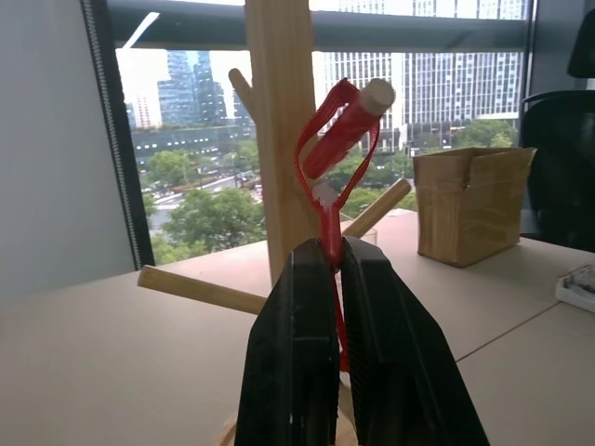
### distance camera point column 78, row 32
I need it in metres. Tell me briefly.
In camera coordinates, point column 78, row 32 has a depth of 0.624 metres.

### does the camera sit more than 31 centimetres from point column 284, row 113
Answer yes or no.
no

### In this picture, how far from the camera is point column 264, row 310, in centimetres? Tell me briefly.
The camera sees point column 264, row 310 at a depth of 7.2 centimetres.

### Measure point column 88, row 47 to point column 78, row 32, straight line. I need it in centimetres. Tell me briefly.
The 3D distance between point column 88, row 47 and point column 78, row 32 comes to 2.5 centimetres.

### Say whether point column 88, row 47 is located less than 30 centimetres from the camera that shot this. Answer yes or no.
no

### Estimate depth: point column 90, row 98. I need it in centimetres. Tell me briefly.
The range from the camera to point column 90, row 98 is 64.1 centimetres.

